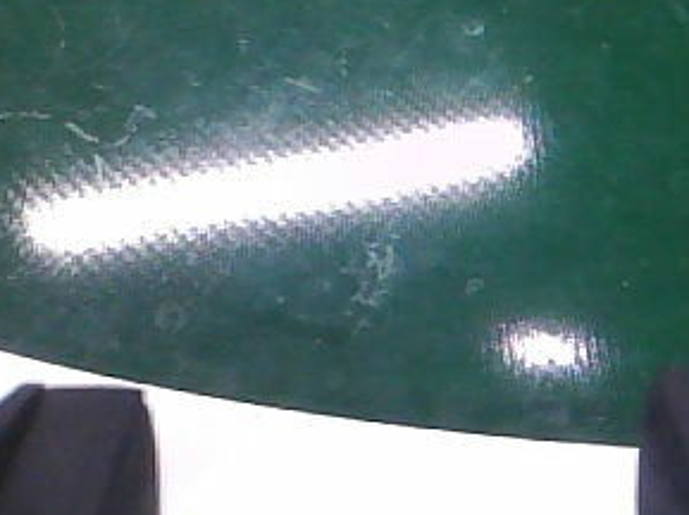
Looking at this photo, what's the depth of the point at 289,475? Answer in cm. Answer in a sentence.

I'd estimate 29.6 centimetres.

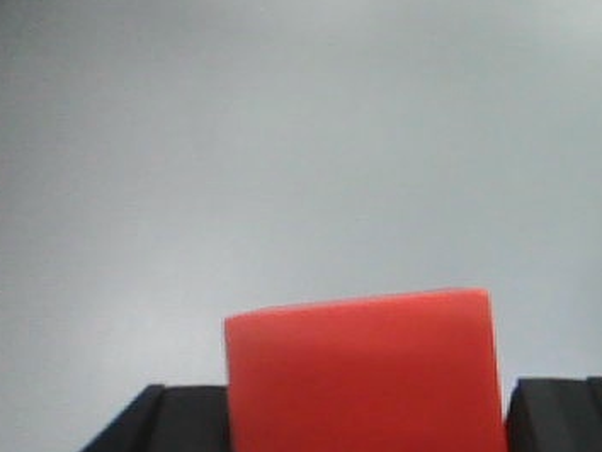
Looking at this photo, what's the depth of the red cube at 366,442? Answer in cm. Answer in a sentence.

I'd estimate 11.2 centimetres.

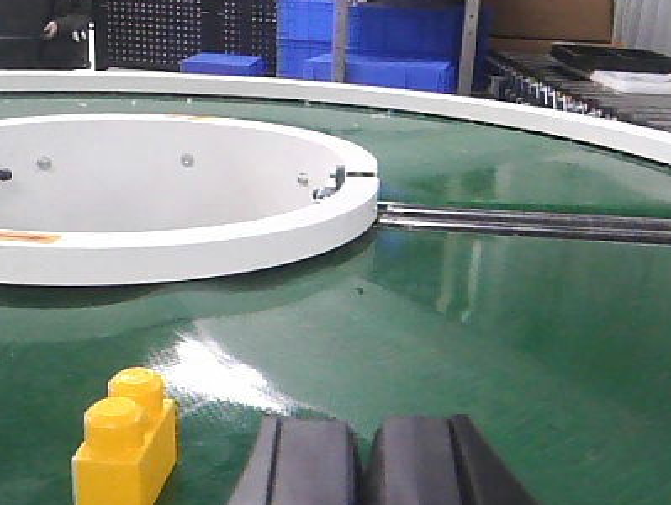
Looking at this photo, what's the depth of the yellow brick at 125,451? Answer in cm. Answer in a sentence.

I'd estimate 39.4 centimetres.

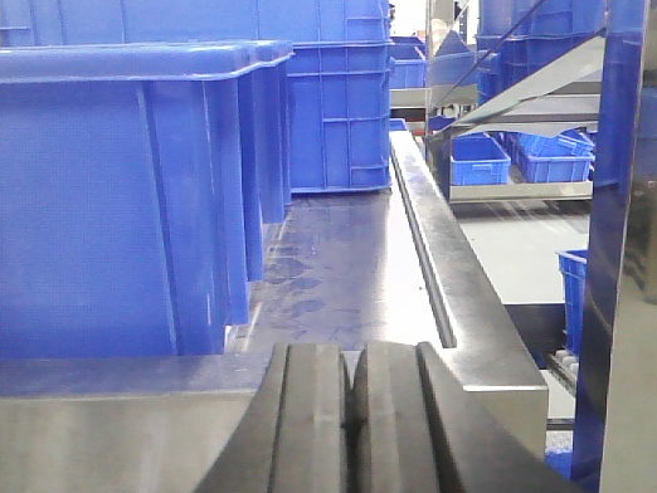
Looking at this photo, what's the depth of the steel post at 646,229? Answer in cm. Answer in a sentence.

I'd estimate 27.4 centimetres.

